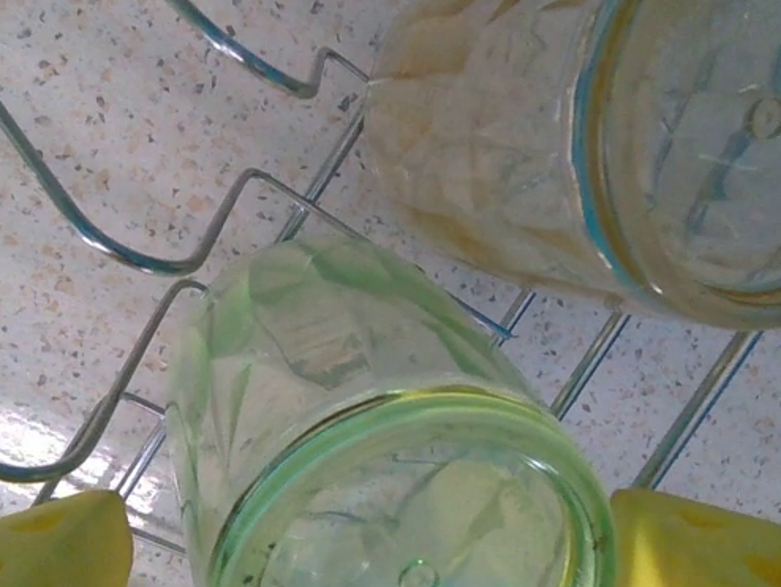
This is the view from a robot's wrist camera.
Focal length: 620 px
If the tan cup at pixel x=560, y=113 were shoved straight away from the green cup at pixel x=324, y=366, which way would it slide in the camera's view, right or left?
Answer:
right
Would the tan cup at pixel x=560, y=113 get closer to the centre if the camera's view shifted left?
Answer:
no
